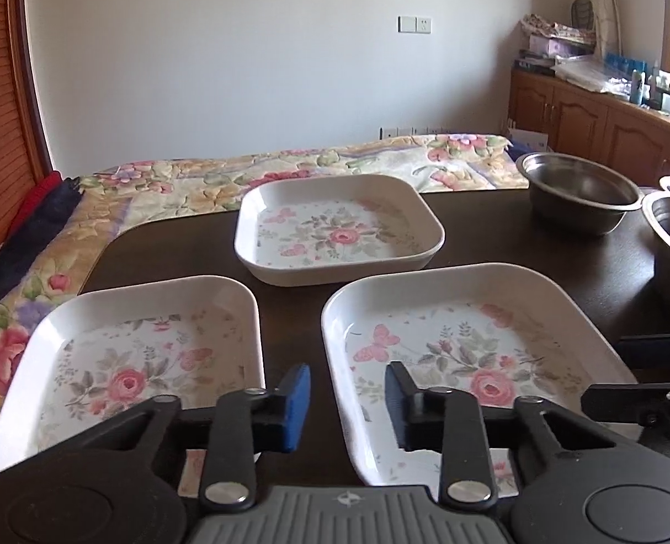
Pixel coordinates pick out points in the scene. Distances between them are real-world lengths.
(1) how far apart point 190,85 and point 136,138
Solution: A straight line from point 190,85 to point 136,138 would be 1.3 feet long.
(2) Estimate how far from the lens point 298,103 is.
Solution: The distance from the camera to point 298,103 is 6.3 feet.
(3) Give the depth of point 558,144 relative to the camera.
Solution: The depth of point 558,144 is 5.6 feet.
(4) Depth reading at point 136,138?
Solution: Seen from the camera, point 136,138 lies at a depth of 6.0 feet.
(5) Quick sanity check: point 190,85 more than 4.2 feet out from the camera? (Y/N)
Solution: Y
